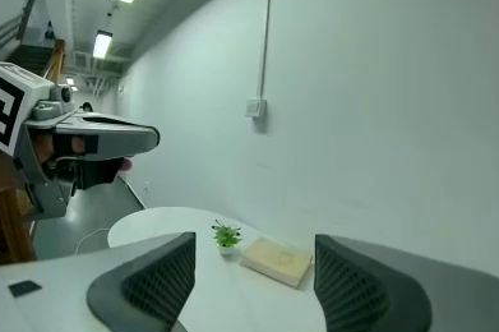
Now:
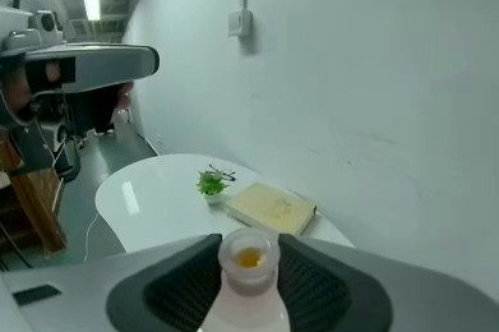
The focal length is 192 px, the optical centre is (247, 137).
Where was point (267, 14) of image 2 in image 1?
[280, 102]
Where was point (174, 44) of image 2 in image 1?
[184, 109]
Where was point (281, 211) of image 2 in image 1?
[286, 260]
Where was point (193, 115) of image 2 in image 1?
[194, 172]
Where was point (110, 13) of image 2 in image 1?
[114, 55]
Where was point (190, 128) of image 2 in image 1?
[189, 183]
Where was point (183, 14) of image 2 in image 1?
[198, 82]
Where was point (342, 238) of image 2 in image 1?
hidden
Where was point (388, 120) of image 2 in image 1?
[364, 193]
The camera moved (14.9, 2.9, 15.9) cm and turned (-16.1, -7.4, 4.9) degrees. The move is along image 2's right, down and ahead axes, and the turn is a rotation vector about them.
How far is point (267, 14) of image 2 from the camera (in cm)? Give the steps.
In image 1: (280, 102)
Lens distortion: too large to triangulate
Depth ≈ 54.1 cm
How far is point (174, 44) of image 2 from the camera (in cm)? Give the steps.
In image 1: (184, 109)
Lens distortion: too large to triangulate
Depth ≈ 114.3 cm
